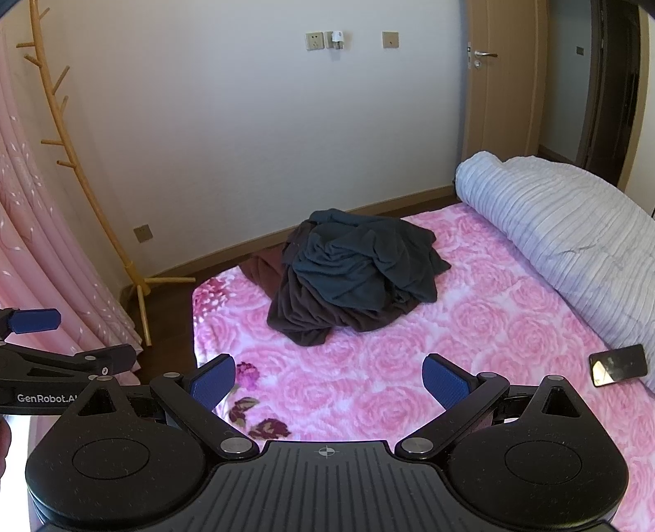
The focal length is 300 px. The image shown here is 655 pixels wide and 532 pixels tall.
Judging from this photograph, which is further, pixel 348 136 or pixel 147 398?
pixel 348 136

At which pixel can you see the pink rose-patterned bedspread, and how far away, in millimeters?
(410, 368), 464 millimeters

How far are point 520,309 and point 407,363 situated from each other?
267 mm

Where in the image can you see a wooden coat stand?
(96,203)

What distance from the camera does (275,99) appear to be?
3.473 feet

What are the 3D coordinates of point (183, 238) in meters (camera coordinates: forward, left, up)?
(1.271, 0.642, 0.128)

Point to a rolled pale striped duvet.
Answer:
(575, 245)

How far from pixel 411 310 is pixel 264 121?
0.941m

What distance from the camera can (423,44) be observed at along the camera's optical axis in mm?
1066

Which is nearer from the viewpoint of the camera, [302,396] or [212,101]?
[302,396]

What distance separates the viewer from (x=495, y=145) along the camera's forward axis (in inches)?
56.49

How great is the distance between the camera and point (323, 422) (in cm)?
41.1

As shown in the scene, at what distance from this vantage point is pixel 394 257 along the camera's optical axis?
52.7 cm

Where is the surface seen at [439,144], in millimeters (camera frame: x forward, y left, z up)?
(1426, -576, 632)

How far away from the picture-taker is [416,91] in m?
1.210

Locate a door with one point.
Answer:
(500,80)

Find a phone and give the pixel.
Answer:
[618,364]

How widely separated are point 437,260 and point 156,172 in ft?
3.488

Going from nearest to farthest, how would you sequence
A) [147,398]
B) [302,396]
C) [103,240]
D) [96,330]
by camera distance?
[147,398] → [302,396] → [96,330] → [103,240]

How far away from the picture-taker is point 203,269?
139.5 centimetres

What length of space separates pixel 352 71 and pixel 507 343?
1132mm

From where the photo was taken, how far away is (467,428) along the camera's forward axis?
6.1 centimetres
